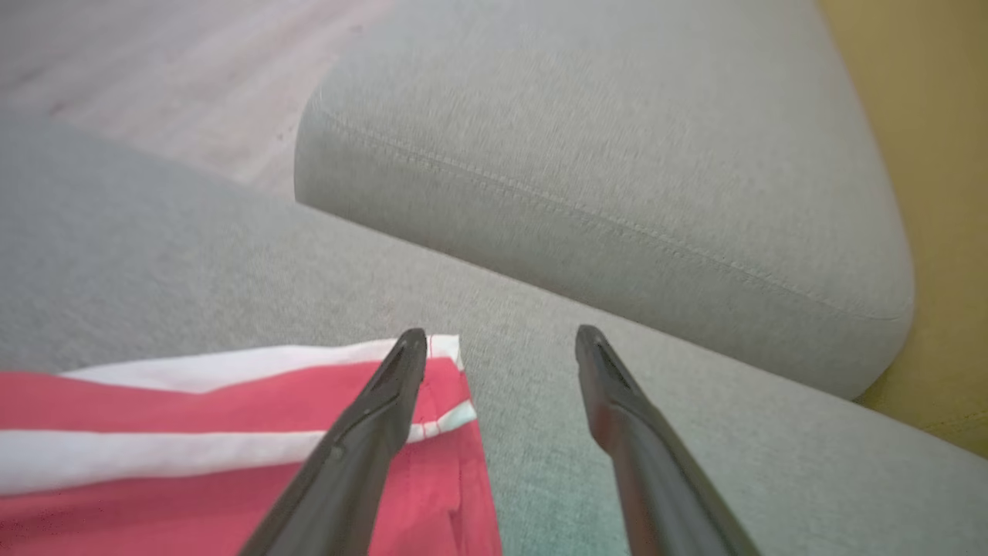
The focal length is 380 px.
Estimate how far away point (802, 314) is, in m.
0.279
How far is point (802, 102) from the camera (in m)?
0.363
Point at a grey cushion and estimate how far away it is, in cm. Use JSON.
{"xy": [615, 147], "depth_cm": 28.8}
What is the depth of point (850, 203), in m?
0.305
